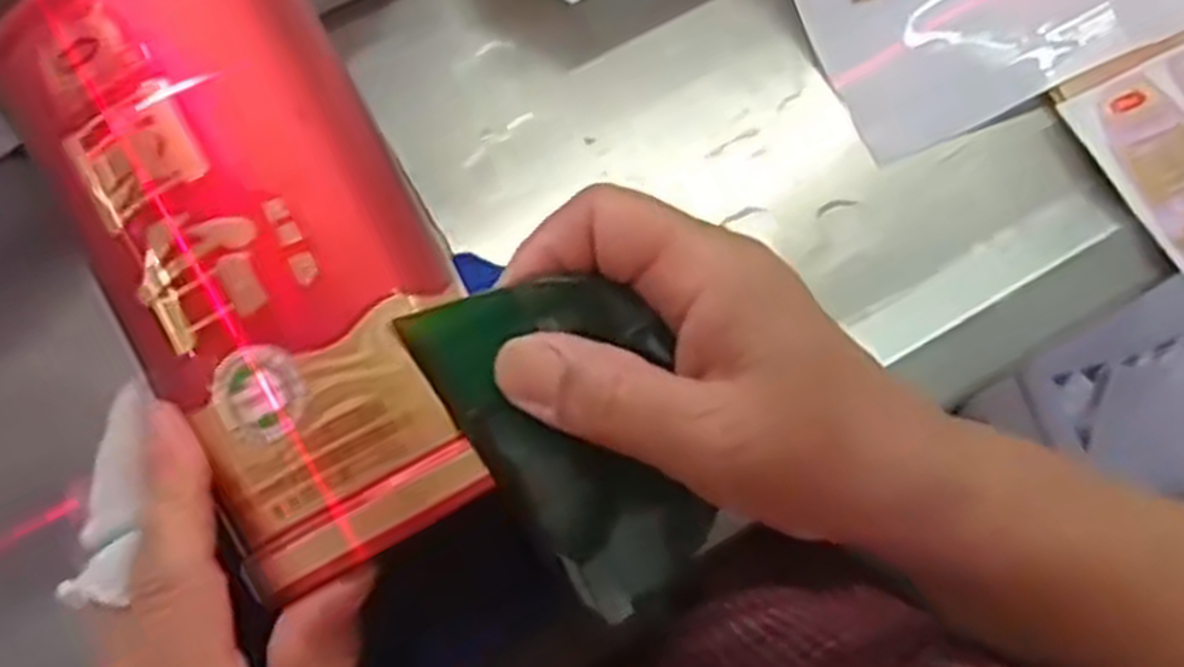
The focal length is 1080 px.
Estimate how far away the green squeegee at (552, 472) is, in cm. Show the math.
Edge pixels: (453, 302), (663, 609)
Actual span ≈ 9.5 cm
Apparent span = √((663 − 453)² + (609 − 302)²) = 372 px
Distance = focal length × actual span ÷ apparent span = 1080 × 9.5 ÷ 372 = 27.6 cm
